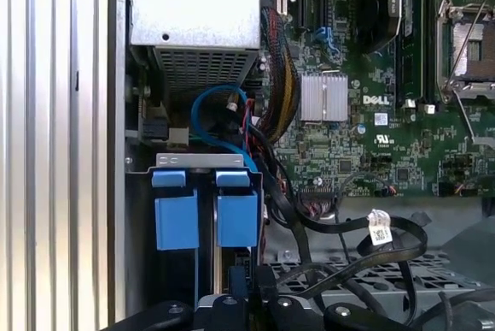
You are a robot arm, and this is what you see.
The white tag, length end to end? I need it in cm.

2.1 centimetres

